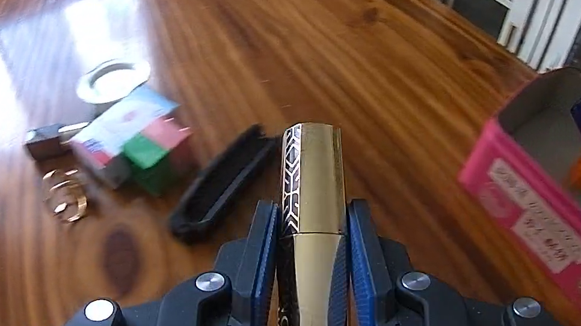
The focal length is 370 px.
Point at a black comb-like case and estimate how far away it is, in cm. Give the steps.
Location: (221, 187)
Edges: (205, 168), (240, 197)
Span in the image = √((240 − 205)² + (197 − 168)²) = 45 px
True span ≈ 2.9 cm
Distance = focal length × true span / span in the image = 370 × 2.9 / 45 = 23.8 cm
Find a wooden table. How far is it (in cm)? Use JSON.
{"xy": [253, 3], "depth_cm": 45.2}
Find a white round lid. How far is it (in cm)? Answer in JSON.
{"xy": [112, 81], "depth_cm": 29.0}
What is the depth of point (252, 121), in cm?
29.1
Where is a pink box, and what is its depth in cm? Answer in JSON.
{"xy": [554, 230], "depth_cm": 18.5}
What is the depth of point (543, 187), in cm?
18.8
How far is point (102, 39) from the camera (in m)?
0.376
